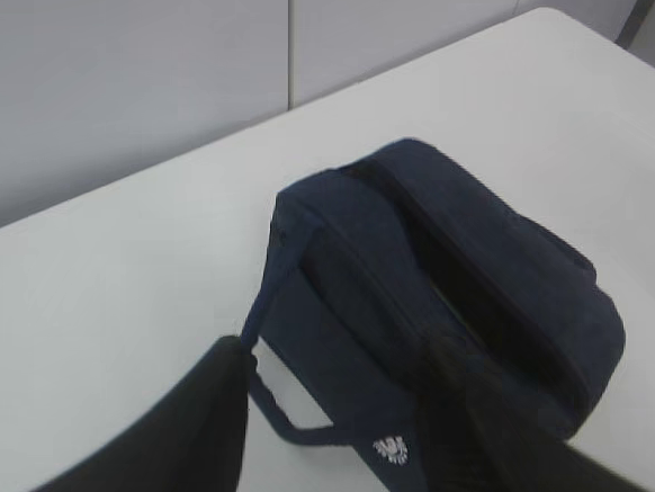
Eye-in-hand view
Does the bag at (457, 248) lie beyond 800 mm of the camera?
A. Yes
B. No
B. No
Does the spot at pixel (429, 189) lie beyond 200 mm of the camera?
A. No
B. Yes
B. Yes
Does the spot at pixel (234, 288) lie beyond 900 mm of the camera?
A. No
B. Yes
A. No
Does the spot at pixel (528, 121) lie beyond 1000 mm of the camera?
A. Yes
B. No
B. No
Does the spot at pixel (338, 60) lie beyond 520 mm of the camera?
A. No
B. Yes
B. Yes
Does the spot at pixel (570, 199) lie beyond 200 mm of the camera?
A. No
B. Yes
B. Yes
